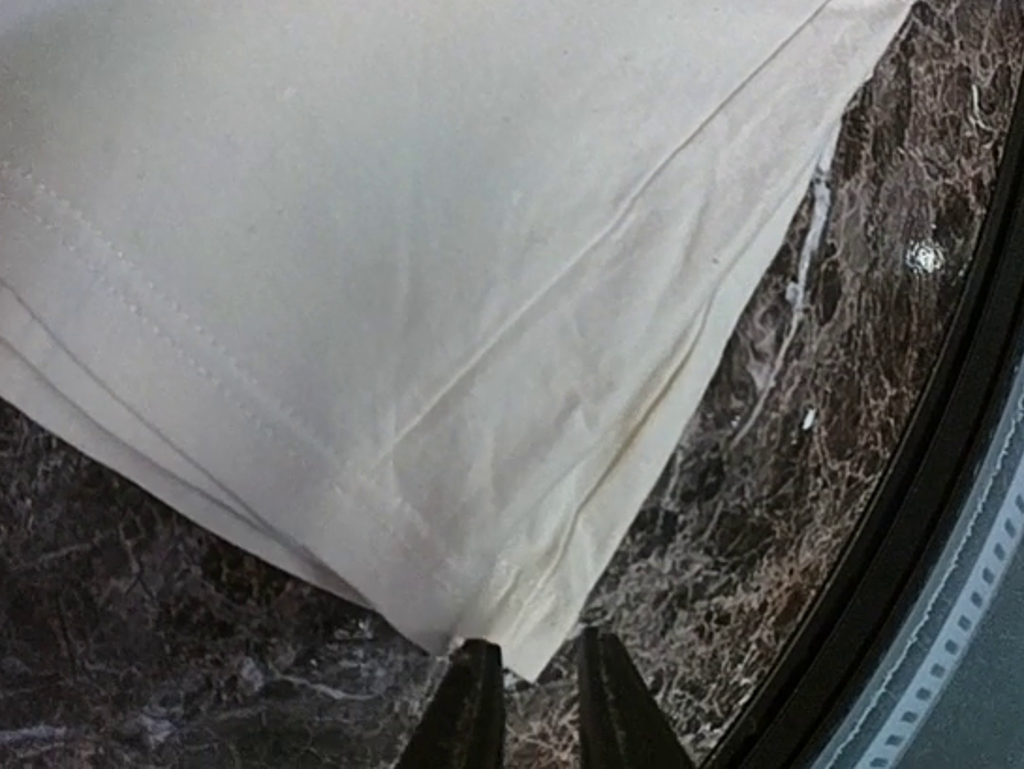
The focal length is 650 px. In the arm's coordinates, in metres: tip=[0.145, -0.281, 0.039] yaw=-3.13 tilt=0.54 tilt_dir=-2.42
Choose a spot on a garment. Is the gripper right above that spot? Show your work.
Garment: at (374, 190)
Going straight down, the gripper lands at: (494, 605)
Error right in the image: about -0.018 m
Error up in the image: about 0.074 m
Image right, in the arm's axes = (cos(yaw), sin(yaw)) = (cos(-3.13), sin(-3.13)) = (-1.000, -0.012)
Image up, in the arm's axes = (-sin(yaw), cos(yaw)) = (0.012, -1.000)
Move = error right * image right + error up * image up = -0.018 * (-1.000, -0.012) + 0.074 * (0.012, -1.000) = (0.019, -0.074) m
New position = tip + move = (0.145, -0.281) + (0.019, -0.074) = (0.164, -0.355) m
Length of the move = sqrt(0.019^2 + (-0.074)^2) = 0.076 m
Lined up (within 0.02 m)? 0.076 >= 0.02, so no
